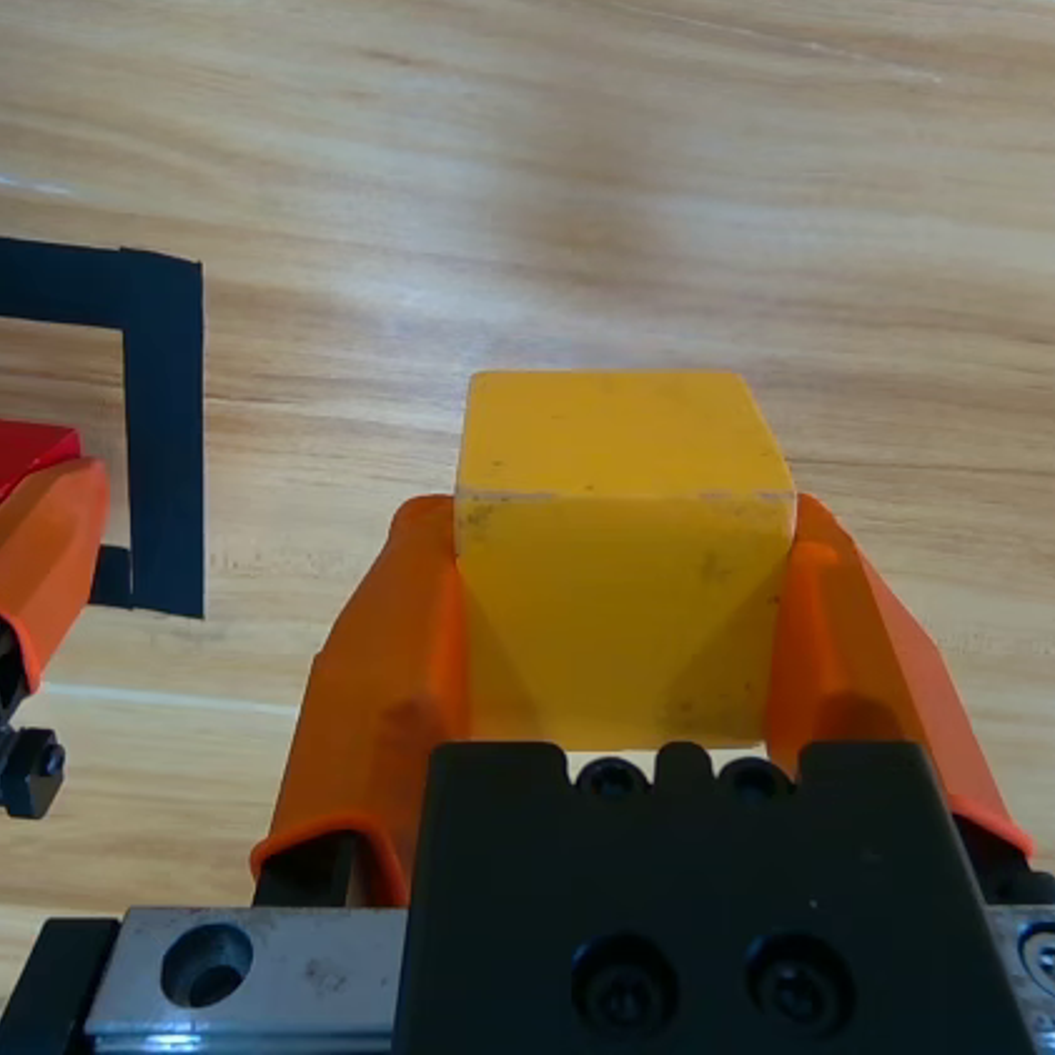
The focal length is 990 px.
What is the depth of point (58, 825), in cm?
30.8
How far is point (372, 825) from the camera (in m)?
0.086
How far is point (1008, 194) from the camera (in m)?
0.236
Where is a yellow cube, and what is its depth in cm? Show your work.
Pixel: (625, 502)
Opposite edges: (459, 560), (785, 560)
Apparent size = 785 - 459 = 326 px
Physical size ~ 4.1 cm
Distance from the camera = focal length * physical size / apparent size = 990 * 4.1 / 326 = 12.5 cm
